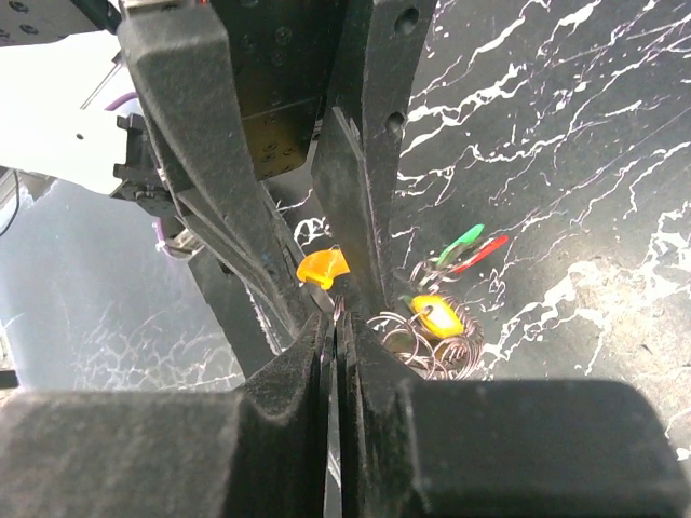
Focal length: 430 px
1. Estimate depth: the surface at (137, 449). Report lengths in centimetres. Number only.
3.1
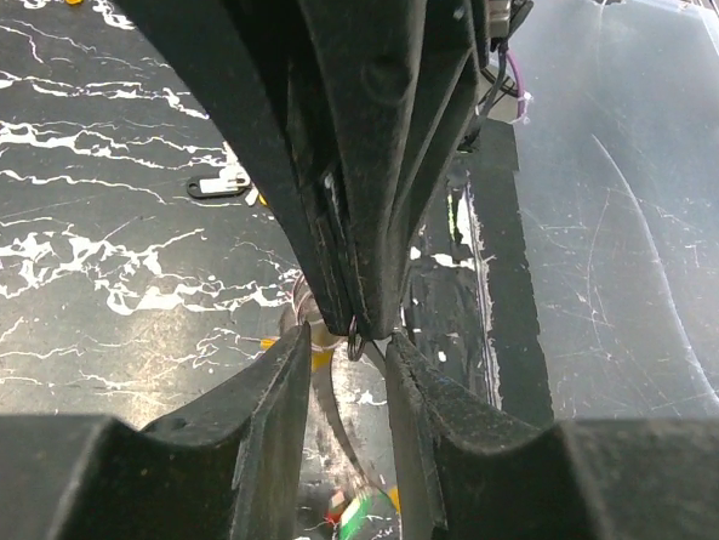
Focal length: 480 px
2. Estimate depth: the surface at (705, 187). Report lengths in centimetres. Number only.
57.6
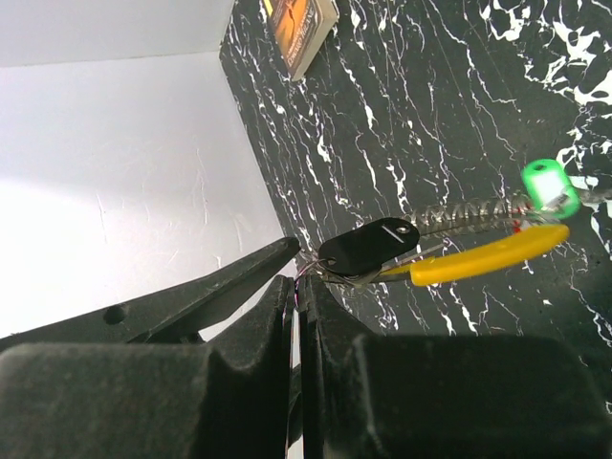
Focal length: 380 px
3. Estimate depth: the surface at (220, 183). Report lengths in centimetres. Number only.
80.3
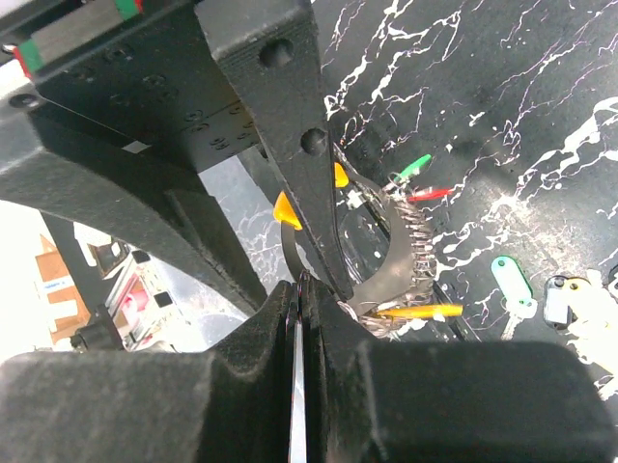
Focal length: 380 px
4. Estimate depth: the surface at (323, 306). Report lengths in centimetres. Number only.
11.0
